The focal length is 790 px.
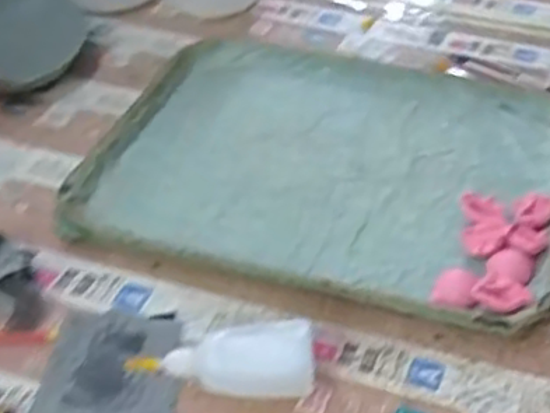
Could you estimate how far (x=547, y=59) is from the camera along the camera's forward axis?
702 millimetres

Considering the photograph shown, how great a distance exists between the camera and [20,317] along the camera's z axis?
19.24 inches

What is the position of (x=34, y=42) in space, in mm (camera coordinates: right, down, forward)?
(-228, -155, 791)

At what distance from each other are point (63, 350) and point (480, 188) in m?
0.31

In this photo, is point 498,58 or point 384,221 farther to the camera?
point 498,58

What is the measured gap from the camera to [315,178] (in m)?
0.59

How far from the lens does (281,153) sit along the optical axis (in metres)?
0.61

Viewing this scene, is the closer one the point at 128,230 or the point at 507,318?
the point at 507,318

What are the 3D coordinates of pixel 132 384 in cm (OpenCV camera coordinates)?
(-8.0, 10.1, 45.2)

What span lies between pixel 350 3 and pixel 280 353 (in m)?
0.46

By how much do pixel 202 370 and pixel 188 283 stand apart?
0.10 m

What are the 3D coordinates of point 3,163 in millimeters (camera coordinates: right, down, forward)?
(-201, -32, 616)

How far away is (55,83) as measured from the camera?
69.7 cm

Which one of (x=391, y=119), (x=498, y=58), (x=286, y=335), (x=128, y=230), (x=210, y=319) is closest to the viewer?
(x=286, y=335)

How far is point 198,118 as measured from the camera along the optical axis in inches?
25.31

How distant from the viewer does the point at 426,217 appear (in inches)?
21.61

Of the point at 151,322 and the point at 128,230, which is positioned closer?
the point at 151,322

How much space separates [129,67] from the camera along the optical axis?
0.72m

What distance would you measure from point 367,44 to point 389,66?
5.8cm

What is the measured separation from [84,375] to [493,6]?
0.55 metres

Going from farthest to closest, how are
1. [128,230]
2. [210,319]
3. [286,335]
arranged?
[128,230]
[210,319]
[286,335]

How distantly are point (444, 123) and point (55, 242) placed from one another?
0.31 meters

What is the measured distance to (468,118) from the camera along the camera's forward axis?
24.91 inches
